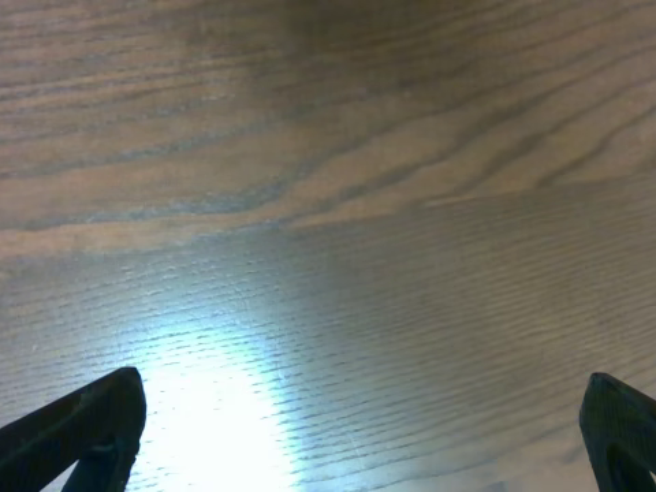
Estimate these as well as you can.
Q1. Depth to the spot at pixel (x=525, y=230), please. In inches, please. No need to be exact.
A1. Roughly 10in.

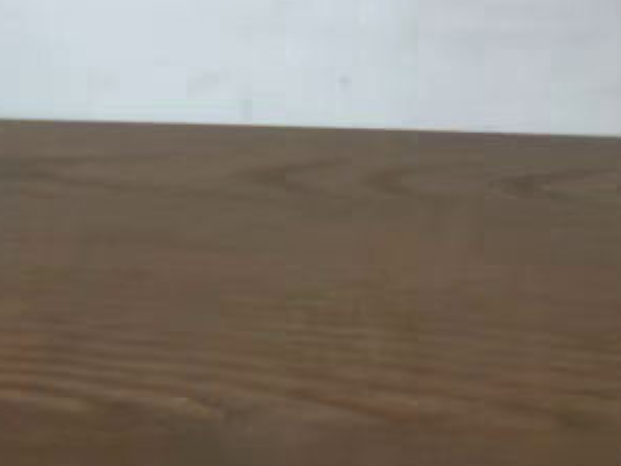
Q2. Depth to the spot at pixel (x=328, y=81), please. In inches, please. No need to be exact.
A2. Roughly 24in.

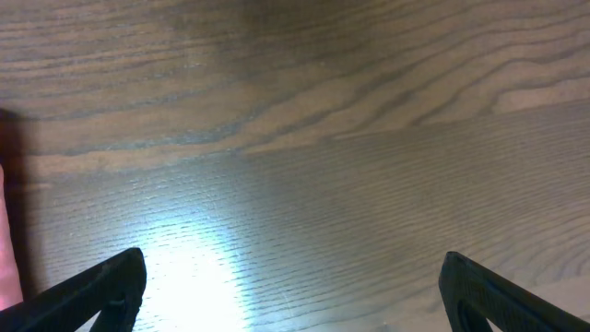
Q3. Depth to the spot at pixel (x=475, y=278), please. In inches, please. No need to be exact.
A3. Roughly 3in.

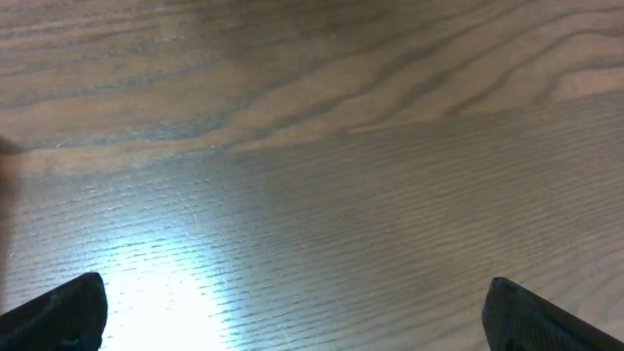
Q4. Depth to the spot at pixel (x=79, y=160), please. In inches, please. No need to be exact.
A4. Roughly 8in.

